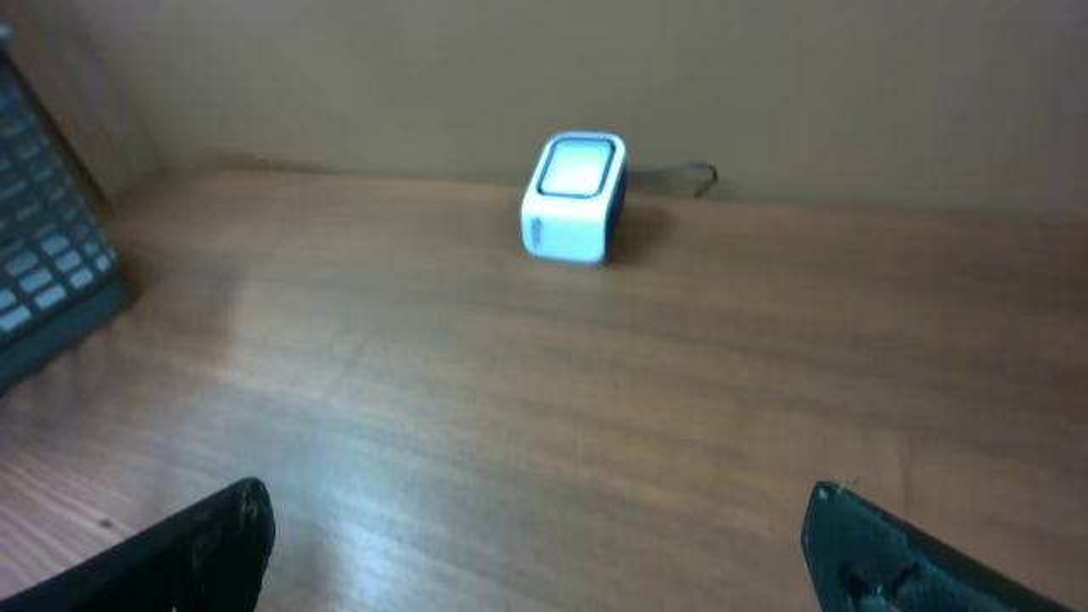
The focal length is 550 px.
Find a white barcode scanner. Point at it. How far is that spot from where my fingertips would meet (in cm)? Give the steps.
Where the fingertips would meet: at (537, 507), depth ≈ 9.5 cm
White barcode scanner: at (572, 204), depth ≈ 54.1 cm
Forward = object depth − fingertip depth = 54.1 − 9.5 = 44.6 cm
Right of the fingertips ≈ 3.3 cm
Down from the fingertips ≈ -13.2 cm
Total distance = √(forward² + right² + down²) = √(44.6² + 3.3² + (-13.2)²) = 46.6 cm
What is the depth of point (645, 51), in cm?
56.5
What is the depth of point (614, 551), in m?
0.341
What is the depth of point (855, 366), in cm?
42.3
